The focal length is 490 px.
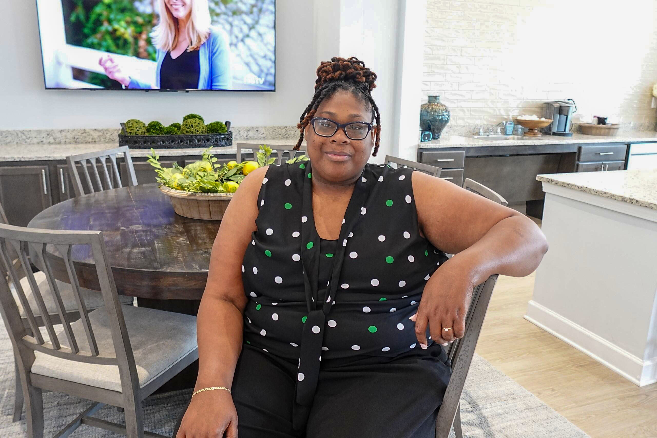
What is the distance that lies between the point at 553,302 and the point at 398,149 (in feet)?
5.25

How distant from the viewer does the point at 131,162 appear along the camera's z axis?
114 inches

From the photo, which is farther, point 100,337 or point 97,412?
point 97,412

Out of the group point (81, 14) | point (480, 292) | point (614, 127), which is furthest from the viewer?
point (614, 127)

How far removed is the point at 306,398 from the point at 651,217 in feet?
5.85

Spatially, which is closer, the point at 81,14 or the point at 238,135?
the point at 81,14

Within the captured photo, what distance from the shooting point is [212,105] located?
13.1 feet

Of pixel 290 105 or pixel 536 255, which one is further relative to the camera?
pixel 290 105

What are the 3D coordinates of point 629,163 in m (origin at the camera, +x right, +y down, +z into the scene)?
(2.92, -0.53, 4.78)

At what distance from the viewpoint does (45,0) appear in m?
3.35

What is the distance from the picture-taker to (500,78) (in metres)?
4.79

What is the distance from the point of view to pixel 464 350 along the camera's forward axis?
107 cm

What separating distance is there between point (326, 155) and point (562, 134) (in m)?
4.29

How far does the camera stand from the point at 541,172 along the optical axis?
4.57 m

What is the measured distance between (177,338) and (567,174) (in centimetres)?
224

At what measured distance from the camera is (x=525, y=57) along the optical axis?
484 cm

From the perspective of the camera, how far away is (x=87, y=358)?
141cm

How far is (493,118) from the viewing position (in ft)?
16.0

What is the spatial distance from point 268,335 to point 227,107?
311 centimetres

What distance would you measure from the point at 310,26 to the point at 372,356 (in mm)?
3441

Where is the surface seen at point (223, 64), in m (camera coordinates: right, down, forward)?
(-0.81, -1.19, 3.81)

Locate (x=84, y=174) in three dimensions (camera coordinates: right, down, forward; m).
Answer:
(-1.56, -0.29, 3.17)

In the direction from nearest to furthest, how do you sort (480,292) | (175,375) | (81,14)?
(480,292)
(175,375)
(81,14)
